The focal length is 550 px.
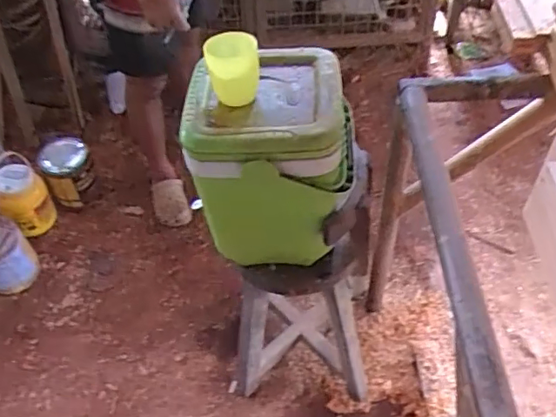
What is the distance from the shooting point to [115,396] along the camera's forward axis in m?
1.528

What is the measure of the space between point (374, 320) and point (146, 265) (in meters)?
0.767

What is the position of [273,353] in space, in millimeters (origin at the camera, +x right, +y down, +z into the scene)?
(-11, 390, 1468)

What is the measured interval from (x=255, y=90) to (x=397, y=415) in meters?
0.969

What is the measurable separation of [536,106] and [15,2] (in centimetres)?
168.9

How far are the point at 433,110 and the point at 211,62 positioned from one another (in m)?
1.511

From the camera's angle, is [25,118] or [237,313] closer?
[237,313]

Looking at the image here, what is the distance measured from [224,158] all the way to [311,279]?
352mm

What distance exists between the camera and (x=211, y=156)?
2.913ft

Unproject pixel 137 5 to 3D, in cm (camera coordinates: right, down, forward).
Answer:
(-32.2, -46.4, 129.1)

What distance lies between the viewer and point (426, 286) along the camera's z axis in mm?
1711

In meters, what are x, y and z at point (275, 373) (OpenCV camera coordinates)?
(-0.007, 0.465, 1.527)

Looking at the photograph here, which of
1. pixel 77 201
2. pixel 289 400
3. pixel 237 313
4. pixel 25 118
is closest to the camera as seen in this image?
pixel 289 400

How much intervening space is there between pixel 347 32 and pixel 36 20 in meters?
1.224

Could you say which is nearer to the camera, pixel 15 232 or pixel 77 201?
pixel 15 232

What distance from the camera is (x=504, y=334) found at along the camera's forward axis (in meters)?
1.569

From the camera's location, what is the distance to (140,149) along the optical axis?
205.7cm

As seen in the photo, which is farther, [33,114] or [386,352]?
[33,114]

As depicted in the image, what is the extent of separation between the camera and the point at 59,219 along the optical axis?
6.189 ft

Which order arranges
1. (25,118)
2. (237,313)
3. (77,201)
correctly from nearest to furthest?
(237,313) → (77,201) → (25,118)

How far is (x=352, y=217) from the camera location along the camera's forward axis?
1024 mm

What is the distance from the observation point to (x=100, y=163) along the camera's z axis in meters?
2.061

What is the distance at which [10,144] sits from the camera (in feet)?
6.944
